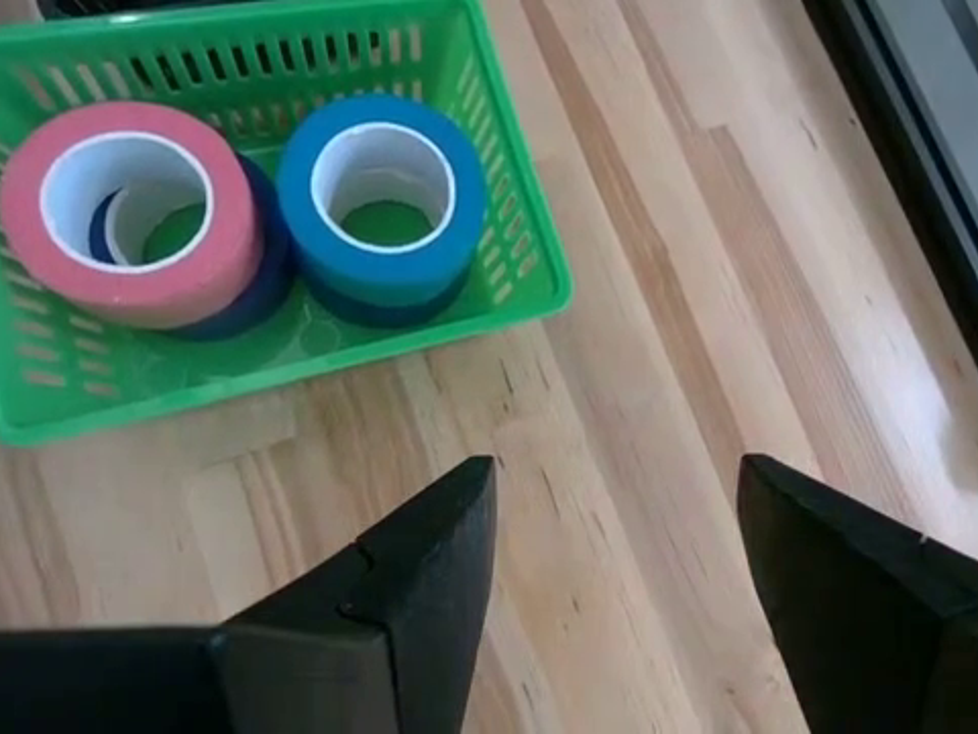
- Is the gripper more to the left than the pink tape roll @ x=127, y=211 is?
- No.
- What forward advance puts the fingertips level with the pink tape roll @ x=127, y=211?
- 10.9cm.
